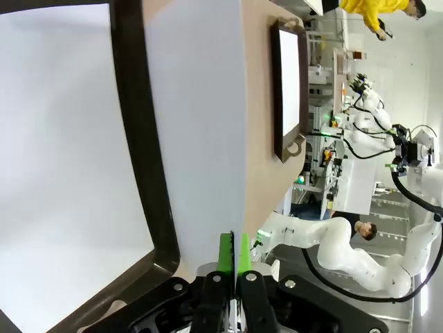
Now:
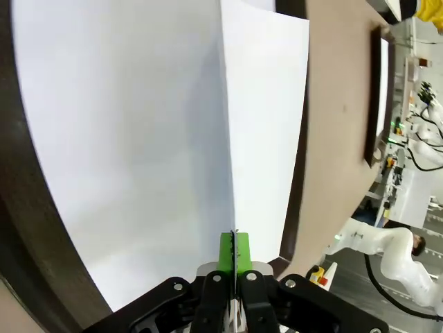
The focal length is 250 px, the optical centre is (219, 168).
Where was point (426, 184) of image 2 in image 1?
[367, 172]
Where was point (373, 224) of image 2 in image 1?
[318, 217]
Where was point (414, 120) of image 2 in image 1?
[351, 111]
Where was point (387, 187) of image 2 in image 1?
[327, 179]
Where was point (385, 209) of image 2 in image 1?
[328, 201]
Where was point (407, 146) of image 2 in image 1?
[343, 137]
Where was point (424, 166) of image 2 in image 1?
[363, 154]
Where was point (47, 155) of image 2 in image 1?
out of view
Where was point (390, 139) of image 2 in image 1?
[323, 132]
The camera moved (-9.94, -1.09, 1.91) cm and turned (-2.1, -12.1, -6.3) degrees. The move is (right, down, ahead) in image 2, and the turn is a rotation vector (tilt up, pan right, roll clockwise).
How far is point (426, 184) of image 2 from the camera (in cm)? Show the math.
In image 1: (367, 172)
Lens distortion: too large to triangulate
Estimated depth: about 181.7 cm
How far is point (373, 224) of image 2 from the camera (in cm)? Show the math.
In image 1: (318, 217)
Lens distortion: too large to triangulate
Estimated depth: about 224.3 cm
